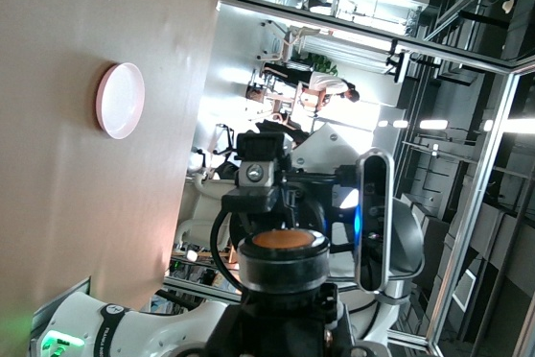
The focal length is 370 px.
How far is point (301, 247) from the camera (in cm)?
13.9
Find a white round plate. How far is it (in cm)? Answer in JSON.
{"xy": [120, 98], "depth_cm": 87.4}
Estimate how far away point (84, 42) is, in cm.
72.6
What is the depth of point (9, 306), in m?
0.687
